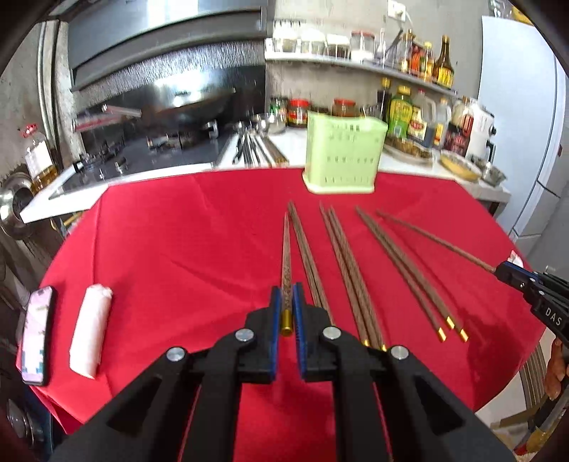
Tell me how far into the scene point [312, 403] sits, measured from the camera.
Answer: About 15.2 centimetres.
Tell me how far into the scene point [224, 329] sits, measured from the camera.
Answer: About 20.3 centimetres.
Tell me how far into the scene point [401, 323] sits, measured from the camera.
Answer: About 20.6 centimetres.
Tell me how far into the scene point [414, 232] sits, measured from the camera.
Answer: About 32.1 centimetres.
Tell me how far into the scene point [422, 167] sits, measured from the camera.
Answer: About 55.3 centimetres.
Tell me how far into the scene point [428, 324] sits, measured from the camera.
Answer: About 20.1 centimetres.
